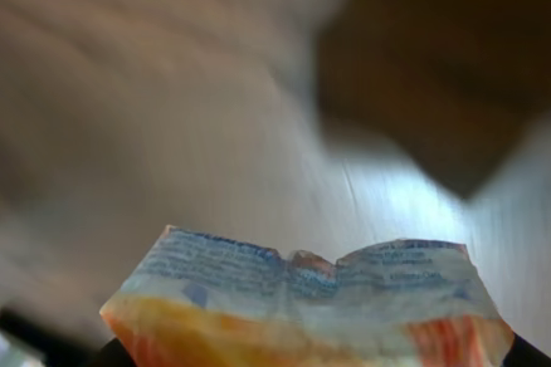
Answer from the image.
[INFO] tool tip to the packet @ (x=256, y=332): 3.4 cm
